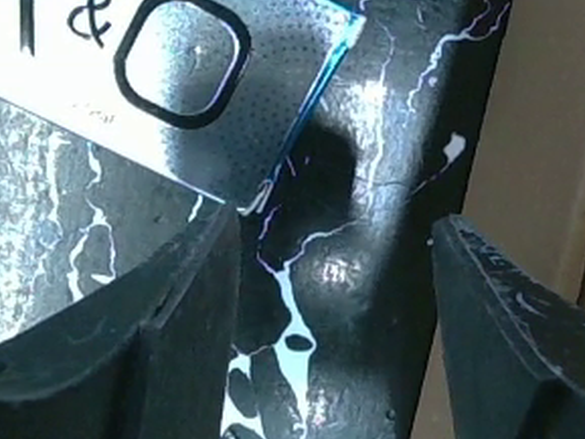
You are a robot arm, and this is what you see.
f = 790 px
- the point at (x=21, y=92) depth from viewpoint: 153 mm
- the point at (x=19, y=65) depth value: 152 mm
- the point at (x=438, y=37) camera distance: 196 mm
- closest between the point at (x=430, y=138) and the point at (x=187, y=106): the point at (x=187, y=106)
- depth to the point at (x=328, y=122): 199 mm
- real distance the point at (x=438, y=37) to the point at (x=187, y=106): 74 mm
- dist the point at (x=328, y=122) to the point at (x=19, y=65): 78 mm
